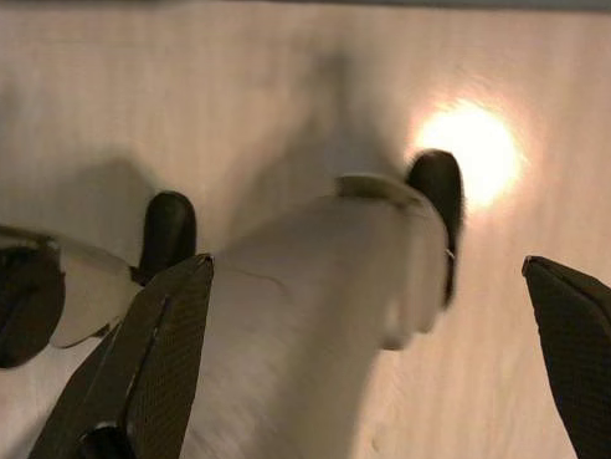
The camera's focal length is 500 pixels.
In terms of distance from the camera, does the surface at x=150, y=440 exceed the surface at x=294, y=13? No
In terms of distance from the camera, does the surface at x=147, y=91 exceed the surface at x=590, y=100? Yes
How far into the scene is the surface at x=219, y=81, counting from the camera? Approximately 61.7 cm
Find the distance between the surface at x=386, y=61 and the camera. Approximately 57.8 cm
